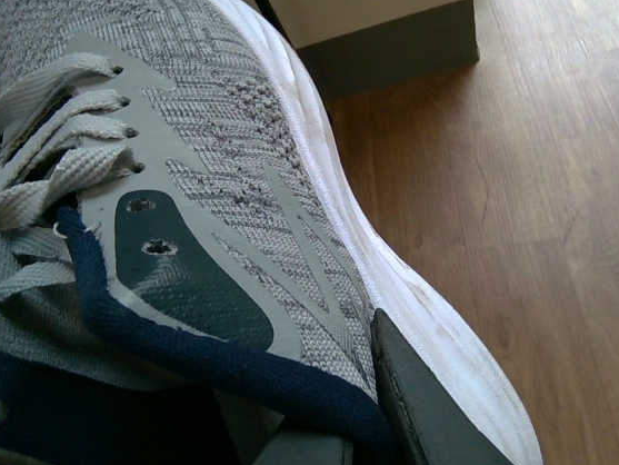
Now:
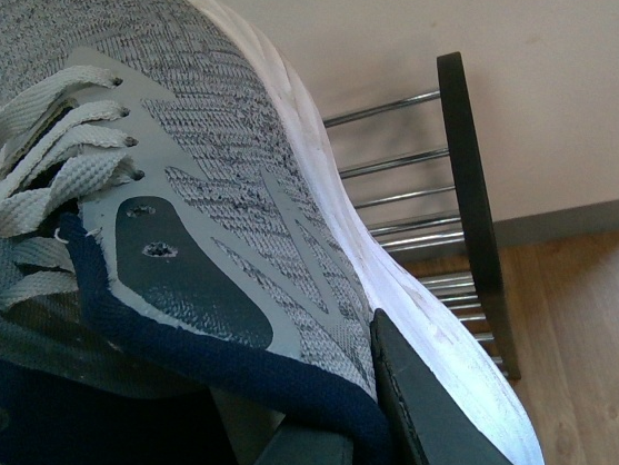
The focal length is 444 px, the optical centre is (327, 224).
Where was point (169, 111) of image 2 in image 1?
moved
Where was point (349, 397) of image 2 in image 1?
on the gripper
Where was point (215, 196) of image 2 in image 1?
moved
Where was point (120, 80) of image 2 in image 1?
moved
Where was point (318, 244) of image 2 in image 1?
moved
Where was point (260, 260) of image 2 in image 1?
moved
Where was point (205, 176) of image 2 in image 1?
moved
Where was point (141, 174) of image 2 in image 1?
moved
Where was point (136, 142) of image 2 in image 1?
moved
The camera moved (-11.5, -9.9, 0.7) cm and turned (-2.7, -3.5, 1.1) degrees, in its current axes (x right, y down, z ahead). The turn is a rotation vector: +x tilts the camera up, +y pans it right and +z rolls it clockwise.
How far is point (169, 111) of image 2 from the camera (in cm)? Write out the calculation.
In image 1: it moved, so can't triangulate
Depth by eye ≈ 10.5 cm
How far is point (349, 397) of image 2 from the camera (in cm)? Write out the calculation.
In image 1: it moves with the camera, so can't triangulate
Depth by eye ≈ 6.5 cm
